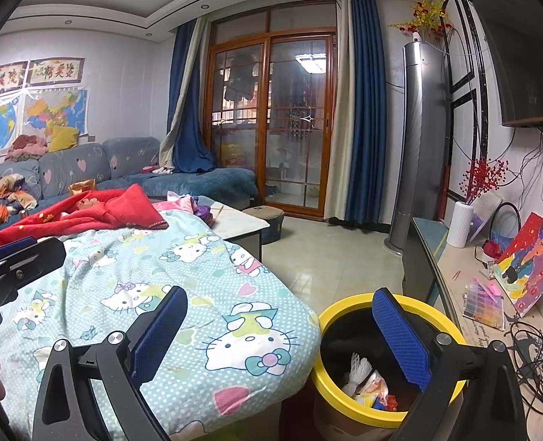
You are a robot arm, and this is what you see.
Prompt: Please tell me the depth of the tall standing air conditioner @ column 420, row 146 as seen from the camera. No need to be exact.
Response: 1.4 m

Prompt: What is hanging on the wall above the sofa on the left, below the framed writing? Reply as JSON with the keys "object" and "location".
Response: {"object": "map", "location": "on the wall above the sofa"}

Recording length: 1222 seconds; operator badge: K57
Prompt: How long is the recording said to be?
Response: The recording is 1222 seconds long.

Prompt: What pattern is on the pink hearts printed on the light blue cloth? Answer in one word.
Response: Dotted

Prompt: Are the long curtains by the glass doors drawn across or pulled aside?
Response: Pulled aside

